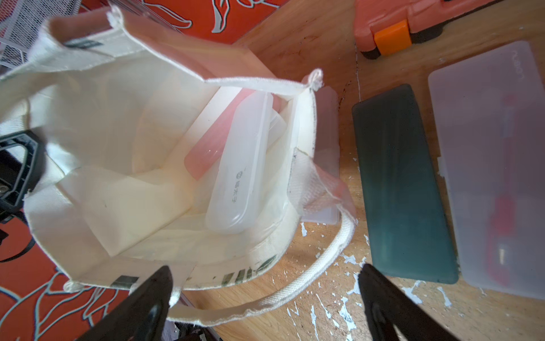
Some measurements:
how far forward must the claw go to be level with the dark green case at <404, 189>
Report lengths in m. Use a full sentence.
Projected onto the approach axis, the distance from the fingertips to the dark green case at <404, 189> comes to 0.111m.
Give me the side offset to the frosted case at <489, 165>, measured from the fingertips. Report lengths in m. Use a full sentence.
The off-center distance of the frosted case at <489, 165> from the gripper centerline is 0.198m right.
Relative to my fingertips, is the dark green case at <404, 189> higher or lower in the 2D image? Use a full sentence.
In the 2D image, the dark green case at <404, 189> appears higher than the fingertips.
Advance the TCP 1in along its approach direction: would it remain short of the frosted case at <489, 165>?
yes
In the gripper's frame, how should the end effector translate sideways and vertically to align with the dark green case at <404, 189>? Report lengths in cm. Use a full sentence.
In the tool frame, pointing the fingers straight at the dark green case at <404, 189> calls for a shift of 14.6cm right and 2.3cm down.
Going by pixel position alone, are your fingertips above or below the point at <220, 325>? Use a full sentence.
In the photo, the fingertips are above the point at <220, 325>.
